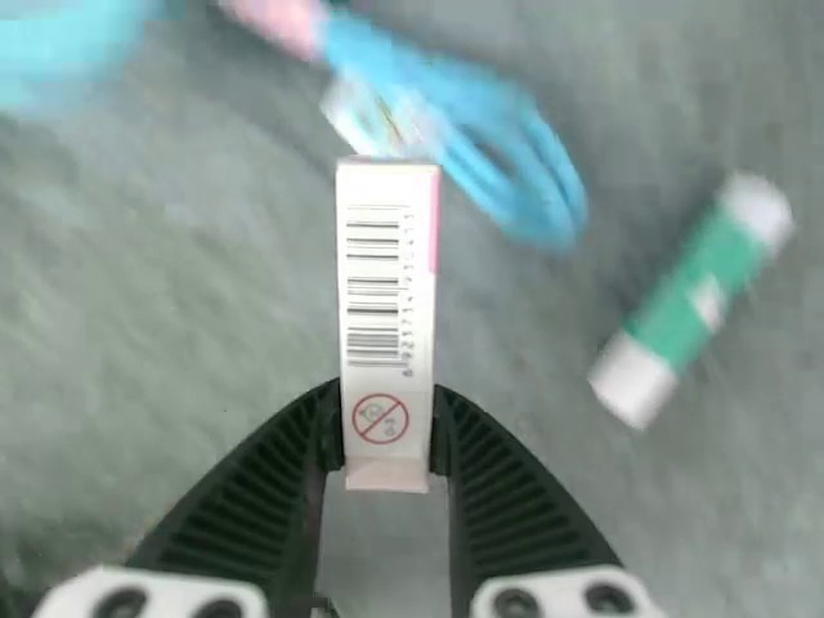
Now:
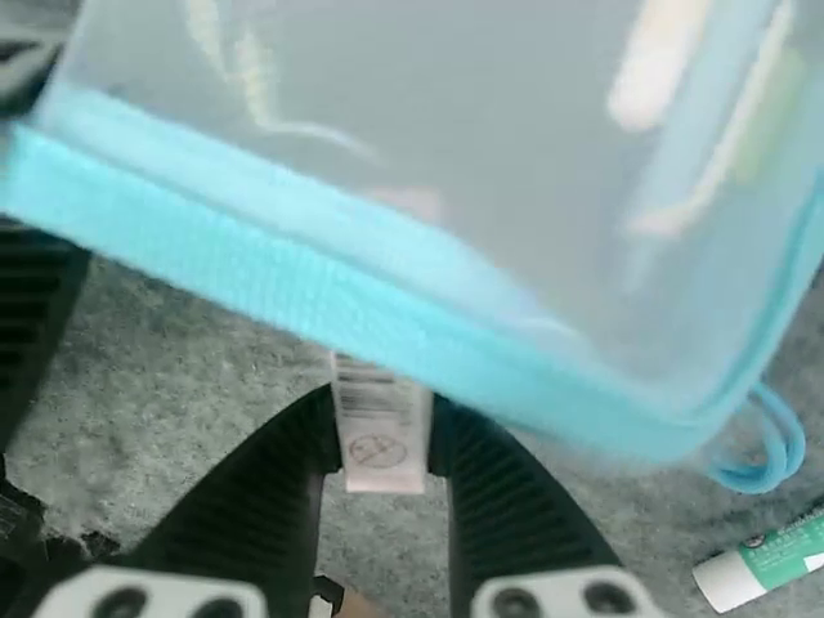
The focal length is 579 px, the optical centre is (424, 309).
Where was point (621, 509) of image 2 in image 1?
[459, 307]
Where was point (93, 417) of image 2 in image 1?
out of view
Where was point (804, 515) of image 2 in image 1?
[671, 255]
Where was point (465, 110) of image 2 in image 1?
out of view
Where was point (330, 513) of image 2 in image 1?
[136, 410]
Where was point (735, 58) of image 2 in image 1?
out of view
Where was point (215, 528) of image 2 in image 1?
on the gripper
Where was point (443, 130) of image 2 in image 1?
out of view
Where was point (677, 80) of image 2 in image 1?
out of view
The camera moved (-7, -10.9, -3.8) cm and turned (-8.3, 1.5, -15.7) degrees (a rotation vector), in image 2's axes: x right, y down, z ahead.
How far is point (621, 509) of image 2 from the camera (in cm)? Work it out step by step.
In image 1: (459, 307)
Lens distortion: small
Without the rotation = (459, 307) rotated by (8.3, -1.5, 15.7) degrees = (455, 231)
Parallax in y = 231 − 509 = -278 px
Pixels from centre = 231 − 309 = -78 px
Depth = (focal length × move down − pixels from centre × move ahead) ÷ parallax = (579 × (-10.9) − (-78) × (-3.8)) ÷ (-278) = (-6311.1 − 296.4) ÷ (-278) = -6607.5 ÷ (-278) = 23.8 cm
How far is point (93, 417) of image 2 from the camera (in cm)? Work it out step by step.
In image 1: out of view, so can't triangulate
Depth ≈ 22.6 cm
